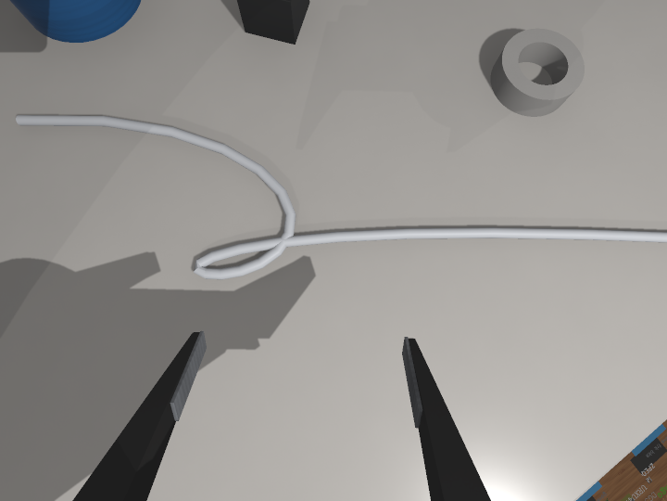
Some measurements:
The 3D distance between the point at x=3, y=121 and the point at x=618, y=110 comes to 41 cm.
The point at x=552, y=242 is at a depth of 25 cm.
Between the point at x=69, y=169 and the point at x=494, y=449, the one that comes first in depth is the point at x=494, y=449.
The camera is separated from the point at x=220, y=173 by 26 cm.
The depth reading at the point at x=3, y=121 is 27 cm.
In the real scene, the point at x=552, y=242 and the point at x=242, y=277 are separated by 19 cm, point to point.
